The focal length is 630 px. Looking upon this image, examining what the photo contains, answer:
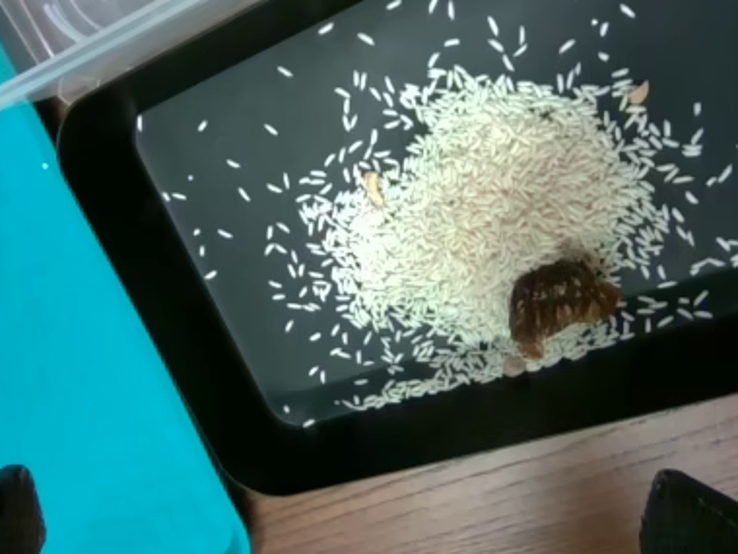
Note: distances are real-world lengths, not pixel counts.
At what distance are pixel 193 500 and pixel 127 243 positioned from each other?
0.515 ft

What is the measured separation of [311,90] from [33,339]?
201 millimetres

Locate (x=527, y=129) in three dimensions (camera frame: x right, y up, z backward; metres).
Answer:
(0.059, 0.055, -0.239)

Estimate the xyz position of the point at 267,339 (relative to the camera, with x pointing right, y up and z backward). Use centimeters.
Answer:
(-4.8, -2.9, -29.7)

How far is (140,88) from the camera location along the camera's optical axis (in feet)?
0.834

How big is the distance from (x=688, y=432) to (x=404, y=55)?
0.652ft

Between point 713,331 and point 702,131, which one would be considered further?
point 713,331

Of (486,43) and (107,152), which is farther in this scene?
(107,152)

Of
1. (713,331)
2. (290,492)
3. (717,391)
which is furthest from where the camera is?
(290,492)

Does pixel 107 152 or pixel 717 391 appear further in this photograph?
pixel 107 152

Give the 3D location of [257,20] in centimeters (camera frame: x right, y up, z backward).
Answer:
(-4.2, 9.7, -23.6)

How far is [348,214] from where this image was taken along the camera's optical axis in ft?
0.872

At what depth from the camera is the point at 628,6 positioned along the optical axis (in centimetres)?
22.1

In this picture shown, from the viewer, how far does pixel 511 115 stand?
0.239m

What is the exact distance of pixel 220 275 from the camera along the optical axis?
0.288 metres

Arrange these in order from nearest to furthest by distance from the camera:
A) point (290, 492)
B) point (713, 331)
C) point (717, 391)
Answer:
1. point (717, 391)
2. point (713, 331)
3. point (290, 492)

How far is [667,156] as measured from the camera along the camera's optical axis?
9.30 inches

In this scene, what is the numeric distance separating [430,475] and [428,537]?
38 millimetres

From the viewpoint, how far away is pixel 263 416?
0.309 metres

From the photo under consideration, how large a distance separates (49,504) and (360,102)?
11.78 inches

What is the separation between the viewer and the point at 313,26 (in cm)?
24.1

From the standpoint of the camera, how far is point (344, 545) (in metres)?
0.336

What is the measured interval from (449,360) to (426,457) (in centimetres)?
4.3
